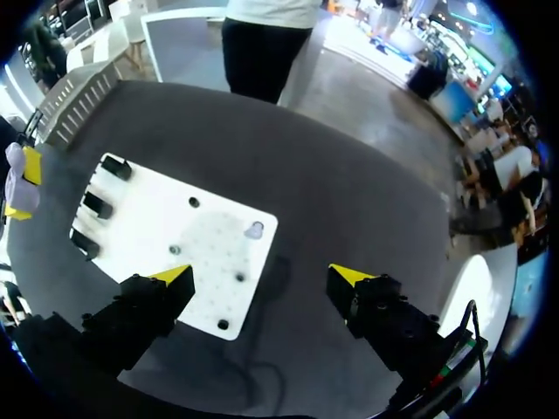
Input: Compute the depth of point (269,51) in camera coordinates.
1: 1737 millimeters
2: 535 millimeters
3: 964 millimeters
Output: 2
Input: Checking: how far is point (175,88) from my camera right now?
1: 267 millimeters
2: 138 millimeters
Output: 1
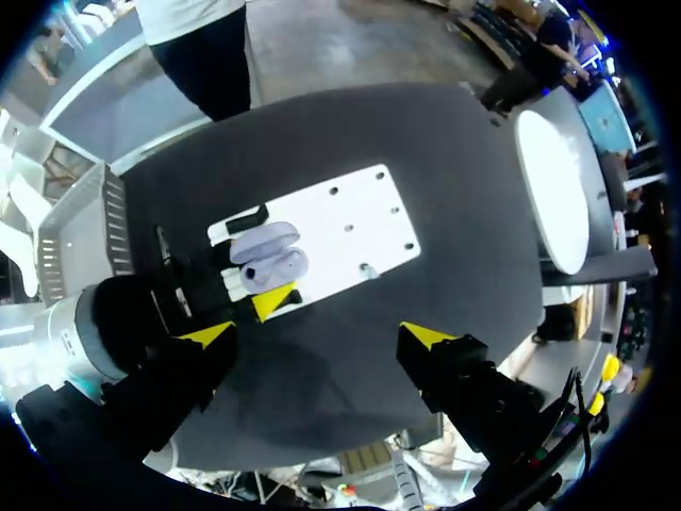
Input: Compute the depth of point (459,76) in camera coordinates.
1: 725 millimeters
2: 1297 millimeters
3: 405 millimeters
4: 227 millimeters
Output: 2
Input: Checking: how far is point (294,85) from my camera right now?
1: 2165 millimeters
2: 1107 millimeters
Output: 2
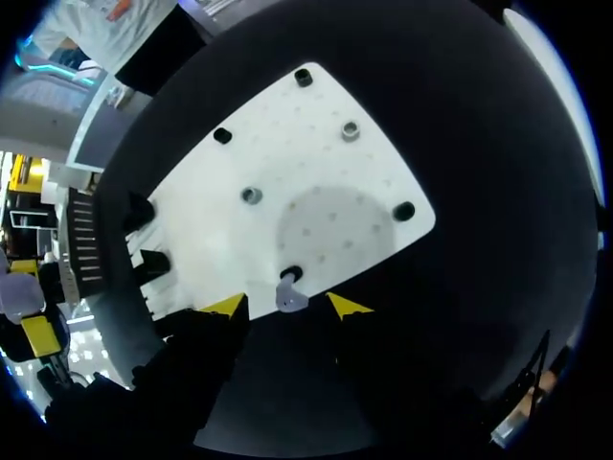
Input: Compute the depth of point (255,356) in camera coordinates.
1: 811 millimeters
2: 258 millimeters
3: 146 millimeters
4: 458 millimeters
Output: 3
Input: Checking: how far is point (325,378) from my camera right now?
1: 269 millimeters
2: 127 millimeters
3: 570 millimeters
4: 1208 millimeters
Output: 2
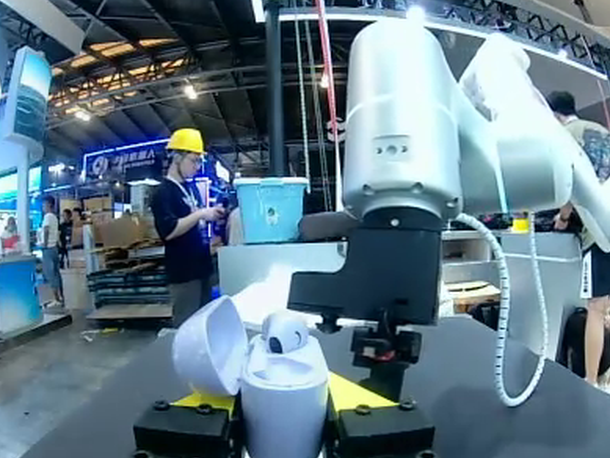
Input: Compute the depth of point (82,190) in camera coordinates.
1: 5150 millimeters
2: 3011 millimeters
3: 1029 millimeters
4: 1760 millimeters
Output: 1
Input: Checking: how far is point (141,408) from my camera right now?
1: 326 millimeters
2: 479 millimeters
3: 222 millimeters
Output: 1
